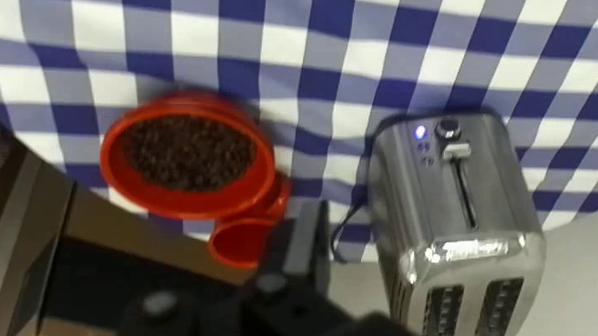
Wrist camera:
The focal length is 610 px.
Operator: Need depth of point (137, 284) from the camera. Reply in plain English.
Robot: Looks like 1.055 metres.
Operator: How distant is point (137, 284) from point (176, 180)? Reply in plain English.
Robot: That's roughly 0.495 metres.
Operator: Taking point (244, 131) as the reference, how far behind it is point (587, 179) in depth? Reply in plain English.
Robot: Point (587, 179) sits 0.134 metres further back.
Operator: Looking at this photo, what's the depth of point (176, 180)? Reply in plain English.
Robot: Roughly 0.616 metres from the viewpoint.
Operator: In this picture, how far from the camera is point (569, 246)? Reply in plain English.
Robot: About 0.838 metres.
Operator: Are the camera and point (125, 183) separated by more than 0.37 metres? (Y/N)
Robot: Y
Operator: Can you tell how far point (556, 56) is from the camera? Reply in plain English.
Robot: Depth: 0.558 metres.
